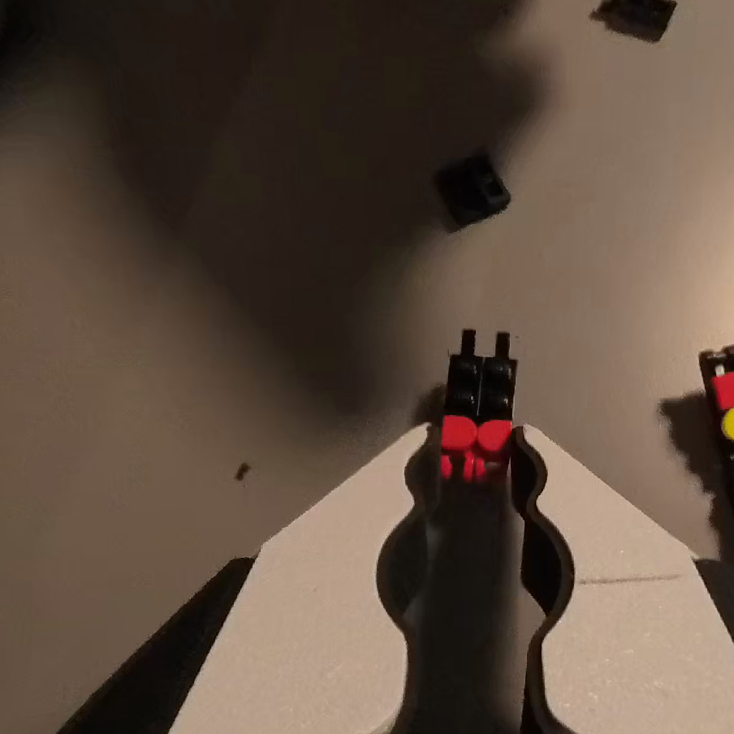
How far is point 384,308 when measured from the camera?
0.597 feet

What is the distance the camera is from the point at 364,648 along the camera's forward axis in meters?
0.077

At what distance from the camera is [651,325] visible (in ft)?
0.542

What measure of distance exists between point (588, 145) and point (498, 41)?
4.6 centimetres

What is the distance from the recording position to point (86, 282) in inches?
7.93

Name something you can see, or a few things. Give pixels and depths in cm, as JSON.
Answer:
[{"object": "grey table", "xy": [205, 387], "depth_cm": 18.0}]

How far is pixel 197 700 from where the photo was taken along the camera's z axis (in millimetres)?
73

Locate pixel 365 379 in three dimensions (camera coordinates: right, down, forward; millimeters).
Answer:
(1, 5, 173)

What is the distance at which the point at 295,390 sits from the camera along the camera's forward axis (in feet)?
0.576

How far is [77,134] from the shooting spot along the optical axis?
22.5 cm

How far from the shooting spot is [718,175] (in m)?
0.182

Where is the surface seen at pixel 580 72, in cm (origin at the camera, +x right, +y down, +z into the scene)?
(6.6, -8.4, 20.6)
